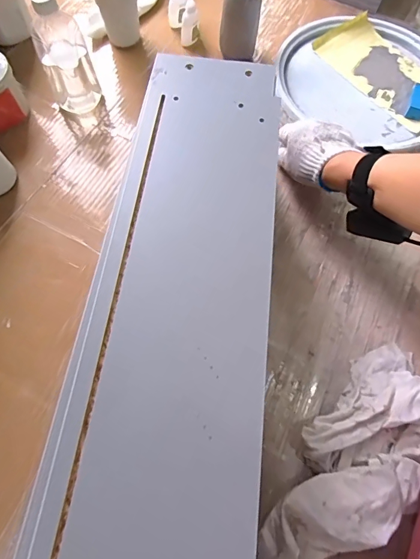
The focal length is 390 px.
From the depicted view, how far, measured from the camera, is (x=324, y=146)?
0.474m

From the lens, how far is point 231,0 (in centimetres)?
55.5

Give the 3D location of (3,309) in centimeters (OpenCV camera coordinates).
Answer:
(-25.9, 3.4, 50.6)

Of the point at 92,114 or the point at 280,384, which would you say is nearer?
the point at 280,384

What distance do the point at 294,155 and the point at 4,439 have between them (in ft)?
1.568

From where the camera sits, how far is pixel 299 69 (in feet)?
2.029

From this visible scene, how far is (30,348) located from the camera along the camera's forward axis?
493 millimetres

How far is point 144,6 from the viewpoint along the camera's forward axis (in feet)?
2.208

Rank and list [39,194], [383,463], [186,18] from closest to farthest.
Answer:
1. [383,463]
2. [39,194]
3. [186,18]

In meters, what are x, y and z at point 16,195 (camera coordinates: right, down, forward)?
(-0.284, -0.126, 0.567)

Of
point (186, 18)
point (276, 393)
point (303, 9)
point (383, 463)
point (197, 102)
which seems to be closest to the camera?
point (197, 102)

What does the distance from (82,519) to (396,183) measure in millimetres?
418

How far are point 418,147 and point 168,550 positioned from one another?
1.927 ft

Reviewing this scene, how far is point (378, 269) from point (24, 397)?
46.6cm

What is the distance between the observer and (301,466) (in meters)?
0.458

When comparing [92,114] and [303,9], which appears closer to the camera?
[92,114]

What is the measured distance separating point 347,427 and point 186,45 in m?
0.648

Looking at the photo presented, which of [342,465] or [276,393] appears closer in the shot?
[342,465]

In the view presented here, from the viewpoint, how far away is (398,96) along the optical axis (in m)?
0.610

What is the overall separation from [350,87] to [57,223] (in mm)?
509

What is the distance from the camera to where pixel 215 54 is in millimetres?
703

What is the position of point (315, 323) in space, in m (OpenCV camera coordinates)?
(0.132, 0.051, 0.509)

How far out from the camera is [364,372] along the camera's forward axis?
483 millimetres
